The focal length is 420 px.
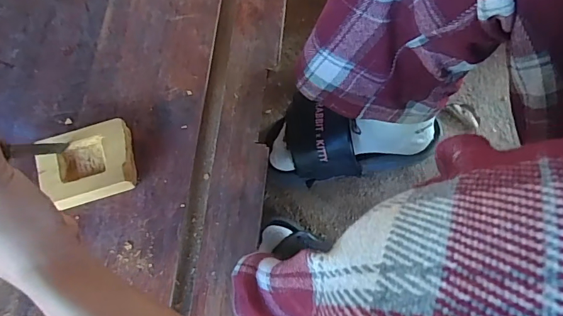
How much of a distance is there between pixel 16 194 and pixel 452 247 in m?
0.241

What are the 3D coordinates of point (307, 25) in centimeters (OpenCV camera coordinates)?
(4.2, -21.7, 68.3)

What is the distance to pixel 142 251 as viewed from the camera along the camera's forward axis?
1.293ft

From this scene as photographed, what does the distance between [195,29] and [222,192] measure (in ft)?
0.620

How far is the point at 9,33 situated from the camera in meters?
0.467

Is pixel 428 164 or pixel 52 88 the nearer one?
pixel 52 88

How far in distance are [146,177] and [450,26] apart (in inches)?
11.93

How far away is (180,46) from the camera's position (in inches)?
18.10

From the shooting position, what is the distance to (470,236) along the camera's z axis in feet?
0.286

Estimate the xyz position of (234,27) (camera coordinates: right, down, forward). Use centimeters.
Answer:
(-5.2, -14.5, 46.7)

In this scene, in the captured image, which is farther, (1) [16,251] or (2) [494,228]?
(1) [16,251]

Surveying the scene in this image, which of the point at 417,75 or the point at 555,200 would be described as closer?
the point at 555,200

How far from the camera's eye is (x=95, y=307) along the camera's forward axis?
228 millimetres

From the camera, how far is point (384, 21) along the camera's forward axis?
1.105 feet

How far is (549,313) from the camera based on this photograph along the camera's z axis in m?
0.074

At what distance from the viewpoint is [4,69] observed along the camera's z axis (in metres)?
0.453

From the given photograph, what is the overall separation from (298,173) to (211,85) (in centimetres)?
18.0

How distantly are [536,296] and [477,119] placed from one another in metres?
0.616

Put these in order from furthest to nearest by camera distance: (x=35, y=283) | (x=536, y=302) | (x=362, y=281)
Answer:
(x=35, y=283) > (x=362, y=281) > (x=536, y=302)

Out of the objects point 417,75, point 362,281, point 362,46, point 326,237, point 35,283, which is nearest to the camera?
point 362,281

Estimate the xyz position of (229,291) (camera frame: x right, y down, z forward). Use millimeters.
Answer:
(-47, 121, 381)

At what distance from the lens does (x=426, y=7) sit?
0.960 ft

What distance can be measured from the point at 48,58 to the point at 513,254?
0.495 m
